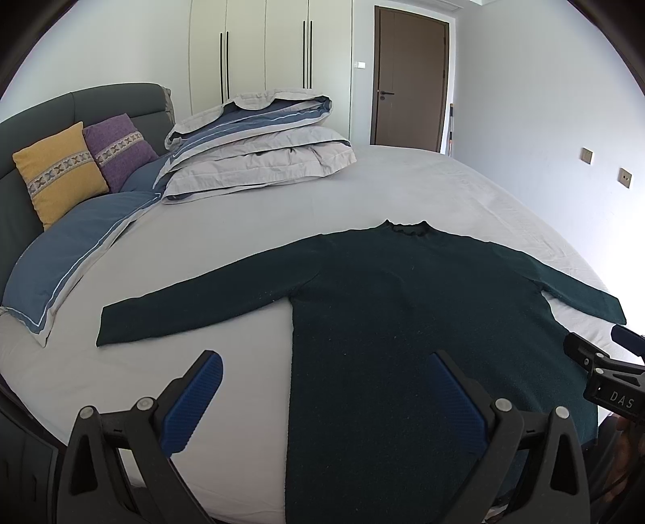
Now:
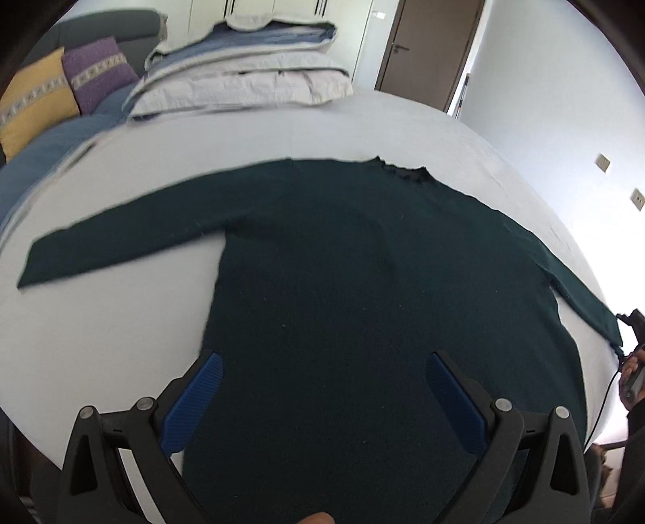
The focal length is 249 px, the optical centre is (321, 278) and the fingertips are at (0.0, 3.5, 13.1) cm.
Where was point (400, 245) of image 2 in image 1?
[414, 289]
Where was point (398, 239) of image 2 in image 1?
[412, 285]
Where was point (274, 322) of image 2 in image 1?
[338, 353]
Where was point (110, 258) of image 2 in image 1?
[196, 321]
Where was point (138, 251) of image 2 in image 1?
[221, 315]
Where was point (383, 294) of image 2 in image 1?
[406, 325]
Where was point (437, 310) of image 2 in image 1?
[446, 329]
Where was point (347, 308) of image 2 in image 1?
[383, 338]
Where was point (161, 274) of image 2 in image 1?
[247, 332]
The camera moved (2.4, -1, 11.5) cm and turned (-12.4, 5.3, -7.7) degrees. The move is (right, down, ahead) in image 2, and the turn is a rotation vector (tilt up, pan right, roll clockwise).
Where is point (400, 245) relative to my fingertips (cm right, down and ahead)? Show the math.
Match in image 1: (414, 289)
Lens distortion: too large to triangulate
Estimated depth ≈ 28.1 cm
Right of the camera ≈ 9.2 cm
Down from the camera ≈ -3.8 cm
From the fingertips = (right, down, depth) − fingertips = (9.2, -3.8, 28.1) − (0.0, 3.5, 13.1) = (9.2, -7.3, 15.0) cm
Between the fingers? no
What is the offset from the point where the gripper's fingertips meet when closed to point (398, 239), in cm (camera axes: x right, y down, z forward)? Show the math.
Match in image 1: (412, 285)
Lens distortion: small
Corrected for the turn = (412, 285) rotated by (12.4, -5.3, 7.7) degrees = (389, 242)
Shift in x = 389 − 398 = -9 px, too small to triangulate
Estimated depth ≈ 28.8 cm
Right of the camera ≈ 9.3 cm
Down from the camera ≈ -4.7 cm
From the fingertips = (right, down, depth) − fingertips = (9.3, -4.7, 28.8) − (0.0, 3.5, 13.1) = (9.3, -8.2, 15.7) cm
Between the fingers? no
